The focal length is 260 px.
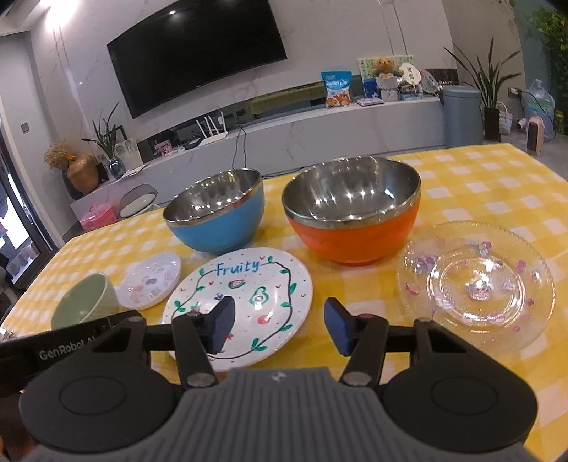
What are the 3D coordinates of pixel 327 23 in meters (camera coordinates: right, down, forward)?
(0.276, -1.292, 1.188)

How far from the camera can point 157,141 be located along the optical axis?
1792mm

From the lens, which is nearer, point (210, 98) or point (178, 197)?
point (178, 197)

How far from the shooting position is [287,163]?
5.085 feet

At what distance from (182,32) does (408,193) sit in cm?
174.5

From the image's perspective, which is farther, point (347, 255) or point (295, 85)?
point (295, 85)

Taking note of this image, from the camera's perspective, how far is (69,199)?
2.054 meters

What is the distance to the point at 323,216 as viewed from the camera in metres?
0.259

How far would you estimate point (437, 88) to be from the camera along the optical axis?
1241mm

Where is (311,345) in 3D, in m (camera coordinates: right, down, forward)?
(0.023, 0.078, 0.185)

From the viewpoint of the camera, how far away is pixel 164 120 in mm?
1679

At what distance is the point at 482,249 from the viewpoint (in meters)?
0.195

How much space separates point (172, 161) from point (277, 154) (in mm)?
699

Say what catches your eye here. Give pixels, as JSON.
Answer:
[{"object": "clear plate", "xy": [475, 284]}]

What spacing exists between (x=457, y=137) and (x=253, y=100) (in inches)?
49.52

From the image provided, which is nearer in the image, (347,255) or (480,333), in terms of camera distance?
(480,333)

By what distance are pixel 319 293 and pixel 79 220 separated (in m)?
2.717

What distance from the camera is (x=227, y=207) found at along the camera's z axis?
0.255 meters
